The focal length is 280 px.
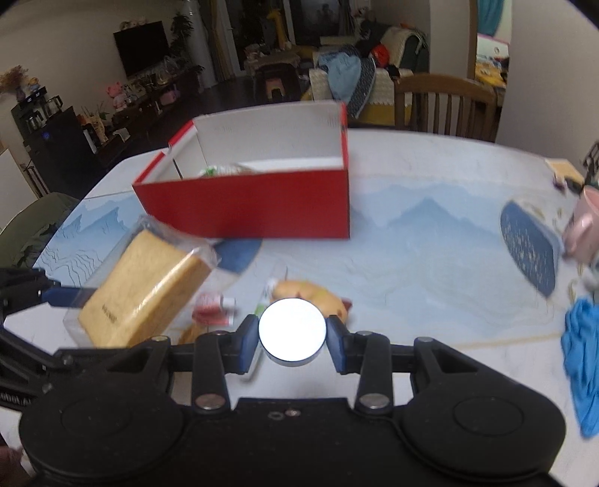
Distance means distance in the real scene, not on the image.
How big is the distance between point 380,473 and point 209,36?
5151 mm

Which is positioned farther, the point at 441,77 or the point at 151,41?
the point at 151,41

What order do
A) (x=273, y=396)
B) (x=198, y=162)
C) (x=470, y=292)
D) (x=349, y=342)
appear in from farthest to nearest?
(x=198, y=162)
(x=470, y=292)
(x=273, y=396)
(x=349, y=342)

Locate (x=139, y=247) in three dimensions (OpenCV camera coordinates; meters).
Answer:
(-0.121, -0.006, 0.194)

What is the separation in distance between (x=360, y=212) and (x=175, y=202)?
0.826 ft

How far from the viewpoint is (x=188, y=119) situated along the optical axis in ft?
9.50

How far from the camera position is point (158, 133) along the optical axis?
2.76 m

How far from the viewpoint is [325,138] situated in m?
0.45

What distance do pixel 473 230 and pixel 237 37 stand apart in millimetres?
5003

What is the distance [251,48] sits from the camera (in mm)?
2964

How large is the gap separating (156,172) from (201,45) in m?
4.58

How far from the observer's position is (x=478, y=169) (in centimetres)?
42.5

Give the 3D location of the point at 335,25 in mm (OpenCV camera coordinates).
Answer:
(649, -3681, 3306)

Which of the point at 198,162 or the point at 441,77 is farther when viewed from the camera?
the point at 441,77

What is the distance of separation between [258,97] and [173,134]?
3.745 feet

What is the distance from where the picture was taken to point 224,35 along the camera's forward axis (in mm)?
3468

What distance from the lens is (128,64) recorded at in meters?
2.40

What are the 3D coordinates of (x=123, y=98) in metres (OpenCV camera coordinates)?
(-2.032, -1.863, 2.462)

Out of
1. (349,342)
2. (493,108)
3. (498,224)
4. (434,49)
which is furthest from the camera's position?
(434,49)

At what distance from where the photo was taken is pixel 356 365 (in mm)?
99

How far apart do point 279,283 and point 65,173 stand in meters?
2.45

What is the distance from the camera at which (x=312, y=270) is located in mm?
328

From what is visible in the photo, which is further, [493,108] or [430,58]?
[430,58]
